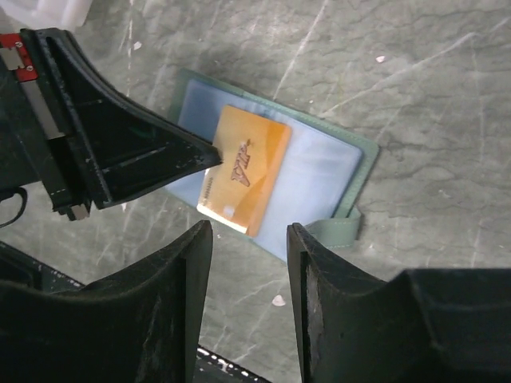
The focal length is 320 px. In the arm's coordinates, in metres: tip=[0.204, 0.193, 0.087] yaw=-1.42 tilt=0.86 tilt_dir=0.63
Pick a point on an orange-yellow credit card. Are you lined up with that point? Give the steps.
Orange-yellow credit card: pixel (251, 141)
Spot straight below the gripper: (309, 199)
Error right in the picture: about -0.042 m
Error up in the picture: about 0.040 m
Picture right, in the arm's axes = (cos(yaw), sin(yaw)) = (cos(-1.42), sin(-1.42)) = (0.150, -0.989)
Picture up, in the arm's axes = (-sin(yaw), cos(yaw)) = (0.989, 0.150)
Move = error right * picture right + error up * picture up = -0.042 * (0.150, -0.989) + 0.040 * (0.989, 0.150) = (0.033, 0.048) m
Goal = tip + move = (0.204, 0.193) + (0.033, 0.048) = (0.237, 0.241) m
Distance to move = sqrt(0.033^2 + 0.048^2) = 0.058 m
Lined up (within 0.02 m)? 0.058 >= 0.02, so no
